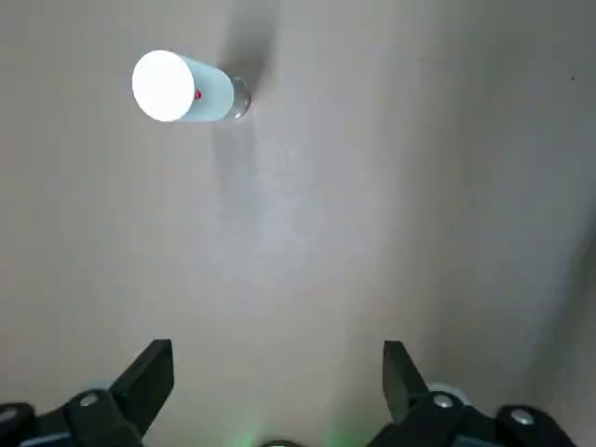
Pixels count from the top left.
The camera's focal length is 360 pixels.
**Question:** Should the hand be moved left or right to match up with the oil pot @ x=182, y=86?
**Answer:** left

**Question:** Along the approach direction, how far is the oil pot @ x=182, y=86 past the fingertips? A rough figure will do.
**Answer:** 18 centimetres

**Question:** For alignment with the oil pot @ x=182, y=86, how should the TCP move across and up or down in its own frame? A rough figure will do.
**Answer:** left 10 centimetres, then up 15 centimetres

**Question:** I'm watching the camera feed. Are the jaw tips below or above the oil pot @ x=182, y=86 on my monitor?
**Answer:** below

